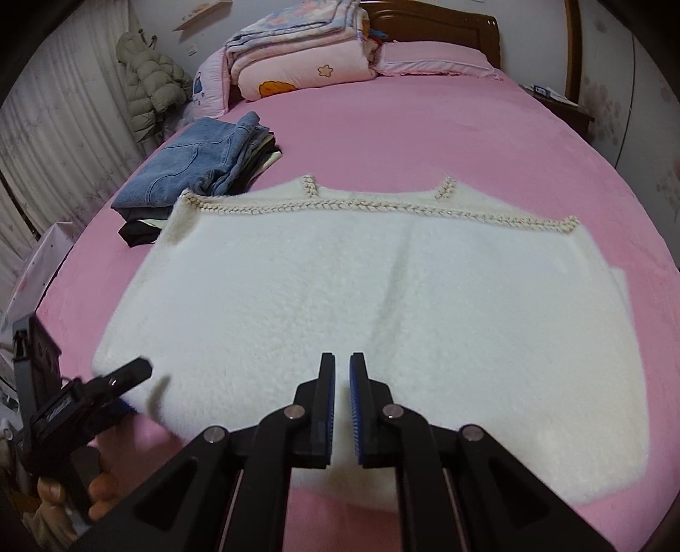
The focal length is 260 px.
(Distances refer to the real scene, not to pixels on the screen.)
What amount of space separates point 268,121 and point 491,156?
64.5 centimetres

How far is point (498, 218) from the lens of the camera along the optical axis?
240mm

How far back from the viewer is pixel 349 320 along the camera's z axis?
7.98 inches

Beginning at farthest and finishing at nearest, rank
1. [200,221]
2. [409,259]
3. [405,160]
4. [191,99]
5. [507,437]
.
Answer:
1. [191,99]
2. [405,160]
3. [200,221]
4. [409,259]
5. [507,437]

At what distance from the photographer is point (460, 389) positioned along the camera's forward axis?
0.511 ft

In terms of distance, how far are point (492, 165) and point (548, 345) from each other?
30.0cm

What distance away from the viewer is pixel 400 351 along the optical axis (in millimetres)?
178

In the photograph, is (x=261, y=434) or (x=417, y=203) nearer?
(x=261, y=434)

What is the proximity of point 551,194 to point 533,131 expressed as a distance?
31.6cm

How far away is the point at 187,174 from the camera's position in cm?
34.7

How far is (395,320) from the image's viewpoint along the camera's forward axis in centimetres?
19.6

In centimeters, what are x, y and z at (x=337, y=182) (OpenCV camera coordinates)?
(-0.5, -15.7, 35.0)

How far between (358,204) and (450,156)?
20.5 centimetres

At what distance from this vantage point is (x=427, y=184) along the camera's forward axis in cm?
31.3

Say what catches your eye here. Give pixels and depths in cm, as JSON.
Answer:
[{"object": "white fleece garment", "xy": [361, 297], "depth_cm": 21.4}, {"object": "pink bed", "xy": [425, 127], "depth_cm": 43.8}]

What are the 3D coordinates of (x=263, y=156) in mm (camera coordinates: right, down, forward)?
(-144, -250, 418)

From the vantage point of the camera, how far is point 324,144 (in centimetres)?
44.7

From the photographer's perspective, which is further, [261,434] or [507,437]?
[507,437]
